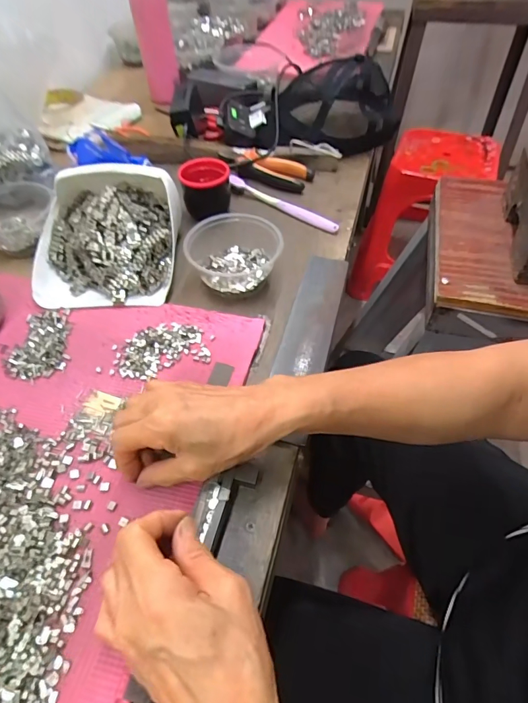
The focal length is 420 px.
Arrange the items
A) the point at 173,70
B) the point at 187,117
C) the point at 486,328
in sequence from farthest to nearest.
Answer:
the point at 173,70 > the point at 187,117 > the point at 486,328

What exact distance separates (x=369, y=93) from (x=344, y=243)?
0.361 metres

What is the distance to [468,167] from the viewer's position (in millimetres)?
1154

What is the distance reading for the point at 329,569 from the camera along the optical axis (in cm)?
91.7

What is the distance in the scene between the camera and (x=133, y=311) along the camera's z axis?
1.479 feet

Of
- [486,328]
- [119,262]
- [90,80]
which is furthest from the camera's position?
[90,80]

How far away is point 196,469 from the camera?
0.964ft

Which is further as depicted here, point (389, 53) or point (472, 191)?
point (389, 53)

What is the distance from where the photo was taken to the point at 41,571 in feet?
0.950

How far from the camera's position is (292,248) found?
526 mm

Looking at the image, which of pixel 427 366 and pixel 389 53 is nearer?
pixel 427 366

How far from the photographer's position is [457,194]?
657 millimetres

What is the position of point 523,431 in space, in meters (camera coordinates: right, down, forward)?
(0.210, 0.065, 0.336)

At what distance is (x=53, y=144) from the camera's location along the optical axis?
68.8 cm

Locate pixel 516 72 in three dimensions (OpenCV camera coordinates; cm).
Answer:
(86.9, -96.2, 143.4)

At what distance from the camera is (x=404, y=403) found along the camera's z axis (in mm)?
315

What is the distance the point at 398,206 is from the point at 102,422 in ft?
3.653

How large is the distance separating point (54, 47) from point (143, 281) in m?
0.663

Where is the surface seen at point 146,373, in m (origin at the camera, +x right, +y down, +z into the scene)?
(-0.112, 0.021, 0.395)

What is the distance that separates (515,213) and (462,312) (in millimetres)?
182

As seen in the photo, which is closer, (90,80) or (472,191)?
(472,191)

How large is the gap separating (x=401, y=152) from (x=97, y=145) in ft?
3.033

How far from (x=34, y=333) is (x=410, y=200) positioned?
1.103m
